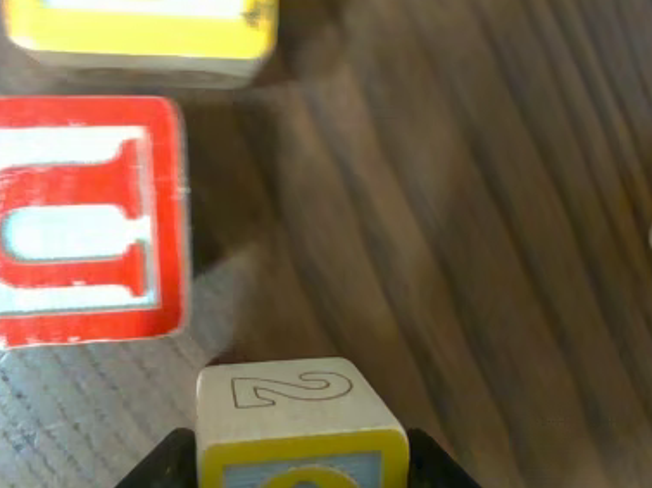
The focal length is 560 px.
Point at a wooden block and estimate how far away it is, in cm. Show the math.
Position in the image: (300, 438)
Edge pixels: (199, 467), (408, 465)
Span in the image = sqrt((408 - 199)^2 + (467 - 465)^2) = 209 px
True span ≈ 2.9 cm
Depth = focal length * true span / span in the image = 560 * 2.9 / 209 = 7.8 cm
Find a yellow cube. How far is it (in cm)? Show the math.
Position in the image: (159, 16)
Edge pixels: (6, 19), (276, 19)
Span in the image = 276 - 6 = 270 px
True span ≈ 3.1 cm
Depth = focal length * true span / span in the image = 560 * 3.1 / 270 = 6.4 cm
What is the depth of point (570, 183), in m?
0.110
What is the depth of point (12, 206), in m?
0.066
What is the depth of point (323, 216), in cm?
10.3
